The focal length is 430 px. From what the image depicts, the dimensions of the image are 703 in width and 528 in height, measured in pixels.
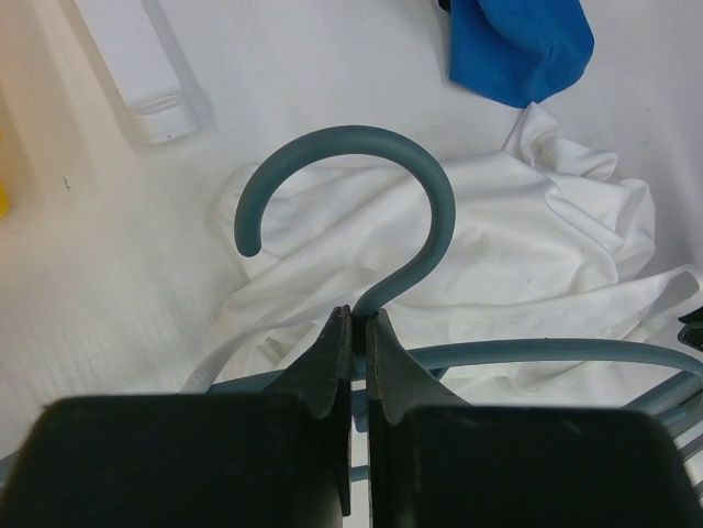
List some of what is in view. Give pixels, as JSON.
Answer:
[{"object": "hanger", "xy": [434, 193]}]

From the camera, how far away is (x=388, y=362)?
0.097 metres

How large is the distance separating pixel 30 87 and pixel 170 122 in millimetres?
79

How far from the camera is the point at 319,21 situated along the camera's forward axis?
9.93 inches

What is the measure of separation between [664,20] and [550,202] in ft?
0.680

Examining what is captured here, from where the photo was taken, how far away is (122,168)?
0.224 m

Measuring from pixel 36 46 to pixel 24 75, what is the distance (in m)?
0.016

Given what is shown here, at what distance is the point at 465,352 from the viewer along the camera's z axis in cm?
15.2

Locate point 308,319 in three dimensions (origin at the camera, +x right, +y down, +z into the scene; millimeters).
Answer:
(-27, 30, 238)

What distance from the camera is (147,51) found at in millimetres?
210

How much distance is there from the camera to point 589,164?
261 mm

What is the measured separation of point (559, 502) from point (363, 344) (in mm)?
87

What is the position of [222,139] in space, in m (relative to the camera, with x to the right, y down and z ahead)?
(-0.075, -0.069, 0.237)

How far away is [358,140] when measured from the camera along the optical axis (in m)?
0.101

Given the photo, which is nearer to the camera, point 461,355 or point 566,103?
point 461,355

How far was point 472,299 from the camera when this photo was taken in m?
0.236

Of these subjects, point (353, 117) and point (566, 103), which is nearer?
point (353, 117)

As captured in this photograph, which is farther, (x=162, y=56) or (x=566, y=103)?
(x=566, y=103)
